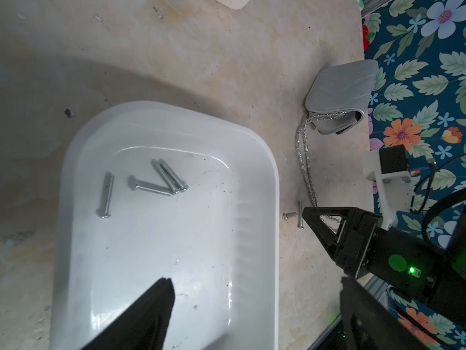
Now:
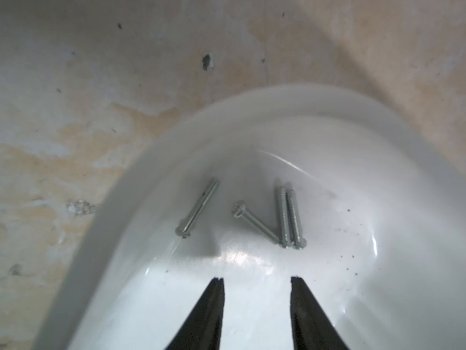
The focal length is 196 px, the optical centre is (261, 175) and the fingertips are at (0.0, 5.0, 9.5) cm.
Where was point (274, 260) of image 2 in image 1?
[173, 203]
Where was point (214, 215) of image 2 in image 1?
[120, 195]
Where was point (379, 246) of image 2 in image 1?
[233, 170]
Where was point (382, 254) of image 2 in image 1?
[237, 174]
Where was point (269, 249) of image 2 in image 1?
[166, 199]
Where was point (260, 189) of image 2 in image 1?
[143, 168]
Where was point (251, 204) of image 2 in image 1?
[142, 180]
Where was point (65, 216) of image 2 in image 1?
[6, 250]
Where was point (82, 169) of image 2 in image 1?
[5, 211]
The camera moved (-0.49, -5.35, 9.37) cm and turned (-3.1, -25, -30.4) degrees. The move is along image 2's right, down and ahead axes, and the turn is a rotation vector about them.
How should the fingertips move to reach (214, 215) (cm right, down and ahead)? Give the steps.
In image 1: (120, 195)
Lens distortion: small
With the camera's turn undone = (120, 195) rotated by (3.1, 25, 30.4) degrees = (230, 141)
Disparity in y = 141 - 215 = -74 px
Pixels from centre = 141 - 175 = -34 px
Depth = (focal length * move down - pixels from centre * move ahead) / disparity = (196 * (-5.35) - (-34) * 9.37) / (-74) = (-1048.6 - (-318.58)) / (-74) = -730.02 / (-74) = 9.9 cm
Right of the camera = (x - centre x) * depth / focal length = (214 - 261) * 9.9 / 196 = -2.4 cm
Down from the camera = (y - centre y) * depth / focal length = (215 - 175) * 9.9 / 196 = 2.0 cm
From the fingertips = (right, down, depth) - fingertips = (-2.4, 2.0, 9.9) - (0.0, 5.0, 9.5) = (-2.4, -3.0, 0.4) cm
Would closing now pinch that exact spot? no
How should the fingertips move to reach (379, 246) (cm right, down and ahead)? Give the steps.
In image 1: (233, 170)
Lens distortion: small
With the camera's turn undone = (233, 170) rotated by (3.1, 25, 30.4) degrees = (326, 168)
Disparity in y = 168 - 246 = -78 px
Pixels from centre = 168 - 175 = -7 px
Depth = (focal length * move down - pixels from centre * move ahead) / disparity = (196 * (-5.35) - (-7) * 9.37) / (-78) = (-1048.6 - (-65.59)) / (-78) = -983.01 / (-78) = 12.6 cm
Right of the camera: about 7.6 cm
Down from the camera: about 4.3 cm
From the fingertips = (right, down, depth) - fingertips = (7.6, 4.3, 12.6) - (0.0, 5.0, 9.5) = (7.6, -0.7, 3.1) cm
Would closing now pinch that exact spot? no
